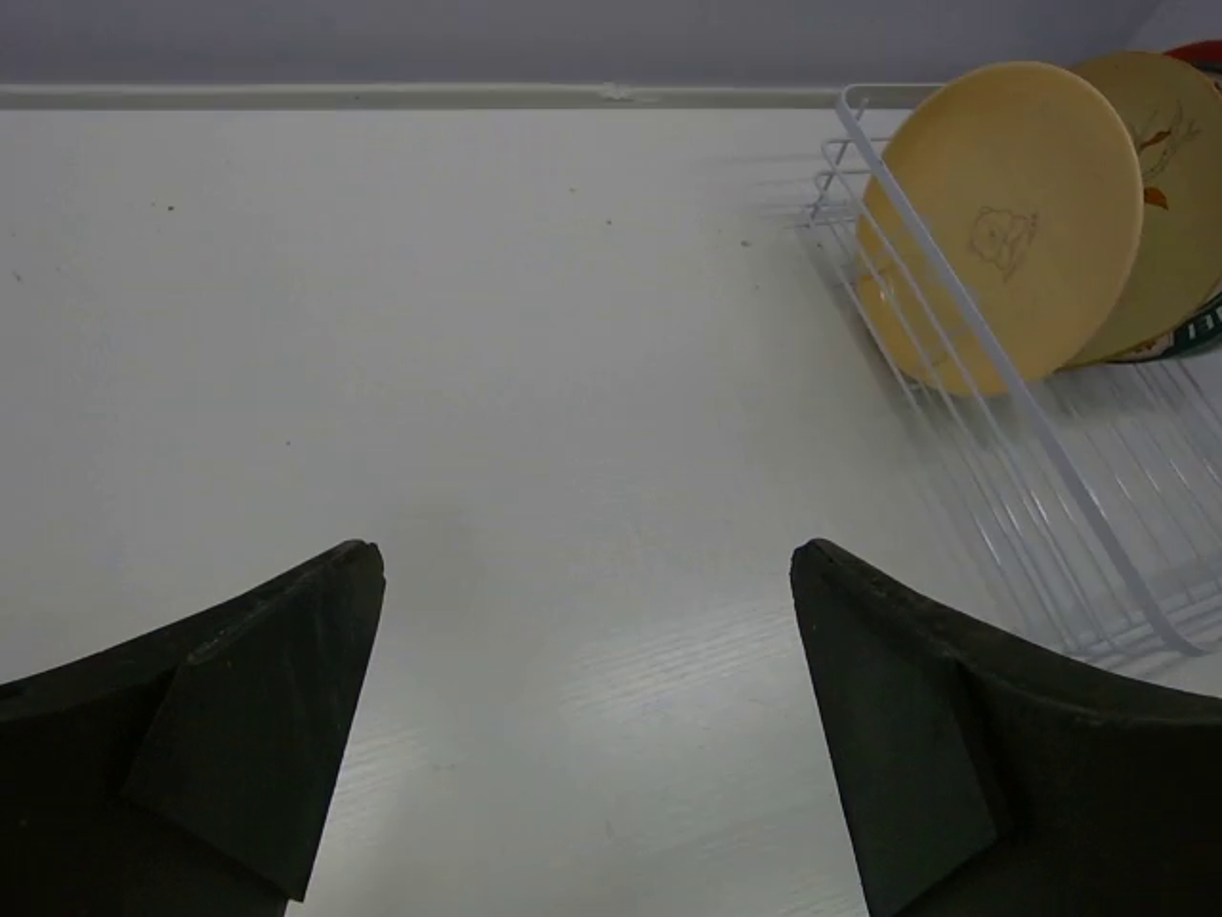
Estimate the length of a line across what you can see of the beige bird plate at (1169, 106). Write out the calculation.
Physical span ~ 17.1 cm
Edges: (1147, 341), (1149, 54)
Apparent span = sqrt((1149 - 1147)**2 + (341 - 54)**2) = 287 px
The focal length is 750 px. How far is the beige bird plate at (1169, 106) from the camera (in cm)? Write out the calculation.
Distance from the camera = focal length * physical span / apparent span = 750 * 17.1 / 287 = 44.7 cm
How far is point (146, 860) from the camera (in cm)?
7.6
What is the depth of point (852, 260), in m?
0.595
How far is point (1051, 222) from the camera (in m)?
0.429
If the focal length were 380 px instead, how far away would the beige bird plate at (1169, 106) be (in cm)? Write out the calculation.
Distance from the camera = focal length * physical span / apparent span = 380 * 17.1 / 287 = 22.6 cm
